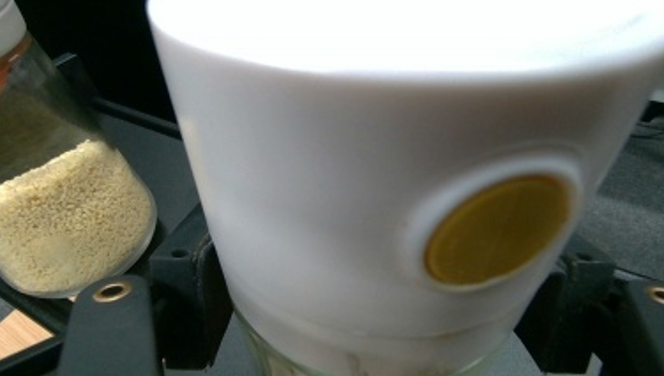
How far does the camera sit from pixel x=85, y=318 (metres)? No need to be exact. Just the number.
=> 0.06
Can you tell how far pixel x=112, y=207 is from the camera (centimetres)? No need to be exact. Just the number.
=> 14
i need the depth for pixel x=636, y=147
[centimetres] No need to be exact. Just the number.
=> 164
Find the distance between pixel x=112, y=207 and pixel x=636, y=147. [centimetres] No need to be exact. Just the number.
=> 205
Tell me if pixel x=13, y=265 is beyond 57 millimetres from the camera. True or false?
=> True.
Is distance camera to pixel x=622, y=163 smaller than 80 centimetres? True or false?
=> False.
